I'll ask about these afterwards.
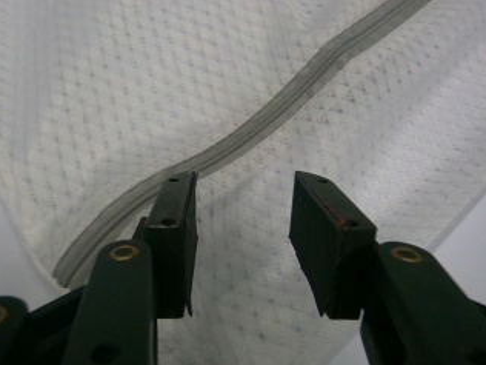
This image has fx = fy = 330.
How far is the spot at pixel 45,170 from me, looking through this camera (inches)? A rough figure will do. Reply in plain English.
The distance between the lens and the spot at pixel 45,170 is 5 inches.
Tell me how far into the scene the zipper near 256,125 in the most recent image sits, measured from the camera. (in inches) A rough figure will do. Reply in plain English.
From where the picture was taken, the zipper near 256,125 in the most recent image is about 6 inches away.
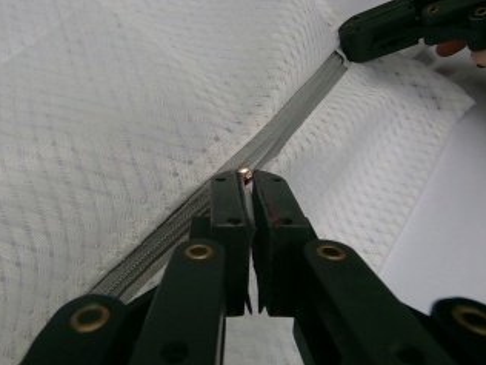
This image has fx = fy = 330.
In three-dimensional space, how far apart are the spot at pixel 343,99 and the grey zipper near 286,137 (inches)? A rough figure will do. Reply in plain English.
Measured in 3D, the distance from the spot at pixel 343,99 to the grey zipper near 286,137 is 2 inches.
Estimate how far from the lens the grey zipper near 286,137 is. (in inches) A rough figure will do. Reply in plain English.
The distance between the lens and the grey zipper near 286,137 is 7 inches.
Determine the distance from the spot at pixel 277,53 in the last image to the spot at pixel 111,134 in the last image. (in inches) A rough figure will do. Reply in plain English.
The 3D distance between the spot at pixel 277,53 in the last image and the spot at pixel 111,134 in the last image comes to 4 inches.
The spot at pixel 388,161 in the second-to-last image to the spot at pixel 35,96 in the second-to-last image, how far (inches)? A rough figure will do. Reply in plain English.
From the spot at pixel 388,161 in the second-to-last image to the spot at pixel 35,96 in the second-to-last image it is 6 inches.
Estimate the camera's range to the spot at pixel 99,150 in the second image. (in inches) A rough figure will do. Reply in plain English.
The camera's distance to the spot at pixel 99,150 in the second image comes out to 6 inches.
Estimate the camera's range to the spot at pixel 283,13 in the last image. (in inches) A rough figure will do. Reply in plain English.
The depth of the spot at pixel 283,13 in the last image is 8 inches.
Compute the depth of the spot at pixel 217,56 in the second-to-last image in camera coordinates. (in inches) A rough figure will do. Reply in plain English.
Looking through the camera, the spot at pixel 217,56 in the second-to-last image is about 6 inches away.
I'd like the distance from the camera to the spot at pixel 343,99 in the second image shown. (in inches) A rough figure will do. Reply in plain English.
The camera sees the spot at pixel 343,99 in the second image shown at a depth of 8 inches.
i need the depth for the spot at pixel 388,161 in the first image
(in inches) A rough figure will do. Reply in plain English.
The camera depth at the spot at pixel 388,161 in the first image is 6 inches.
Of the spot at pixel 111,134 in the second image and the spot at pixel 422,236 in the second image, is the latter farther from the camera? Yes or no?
Yes.
